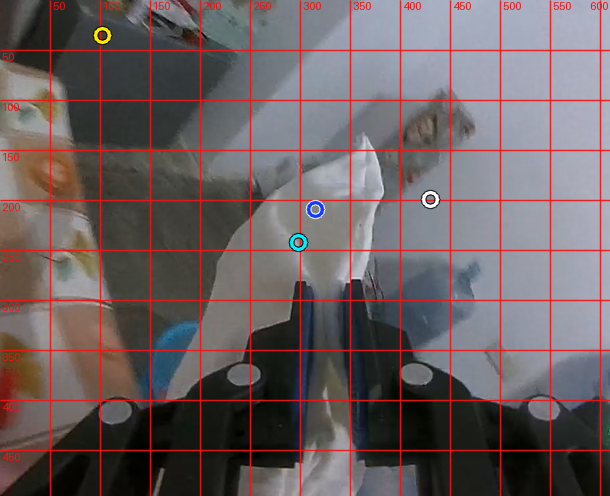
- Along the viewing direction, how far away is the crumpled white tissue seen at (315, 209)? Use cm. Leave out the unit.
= 13.8
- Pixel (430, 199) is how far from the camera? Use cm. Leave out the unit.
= 160.0
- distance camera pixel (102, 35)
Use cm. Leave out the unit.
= 79.2
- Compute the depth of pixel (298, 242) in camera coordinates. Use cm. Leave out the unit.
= 13.2
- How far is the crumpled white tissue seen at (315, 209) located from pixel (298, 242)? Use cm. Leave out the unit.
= 1.4
